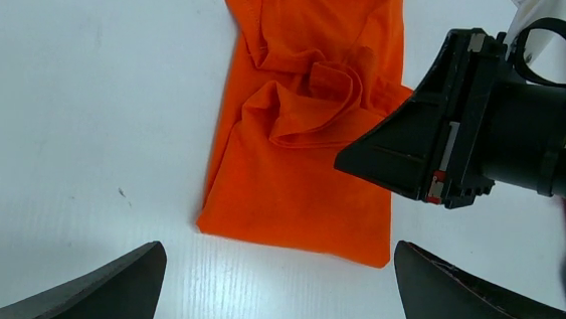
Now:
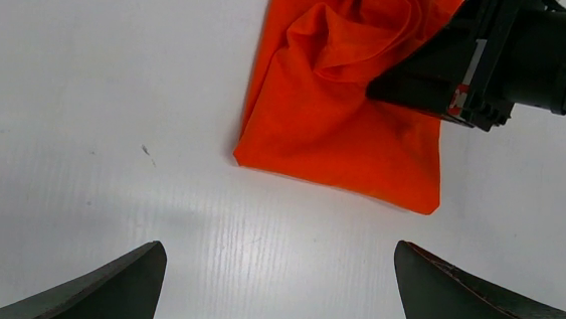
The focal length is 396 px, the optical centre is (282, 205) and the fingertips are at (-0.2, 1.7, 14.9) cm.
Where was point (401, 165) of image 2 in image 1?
[354, 226]
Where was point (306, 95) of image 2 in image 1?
[262, 162]
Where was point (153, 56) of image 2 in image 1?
[126, 112]
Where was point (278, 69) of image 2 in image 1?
[237, 141]
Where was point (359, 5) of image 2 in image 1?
[307, 81]
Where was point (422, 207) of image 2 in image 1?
[375, 262]
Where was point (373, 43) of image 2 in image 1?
[321, 113]
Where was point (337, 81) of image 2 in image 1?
[291, 148]
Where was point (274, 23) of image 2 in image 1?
[232, 99]
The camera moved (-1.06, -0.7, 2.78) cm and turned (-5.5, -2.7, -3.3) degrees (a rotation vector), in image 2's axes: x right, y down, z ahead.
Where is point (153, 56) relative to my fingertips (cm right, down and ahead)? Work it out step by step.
Same point in image 1: (126, 112)
Lens distortion: small
Without the rotation = (126, 112) rotated by (5.5, 2.7, 3.3) degrees = (150, 64)
Parallax in y = 64 - 56 = 8 px, too small to triangulate
Depth ≈ 27.3 cm
Right of the camera = (x - centre x) · depth / focal length = (153 - 282) · 27.3 / 396 = -8.9 cm
Down from the camera = (y - centre y) · depth / focal length = (56 - 205) · 27.3 / 396 = -10.3 cm
Offset = (right, down, depth) - fingertips = (-8.9, -10.3, 27.3) - (-0.2, 1.7, 14.9) = (-8.7, -12.0, 12.4) cm
Between the fingers? no
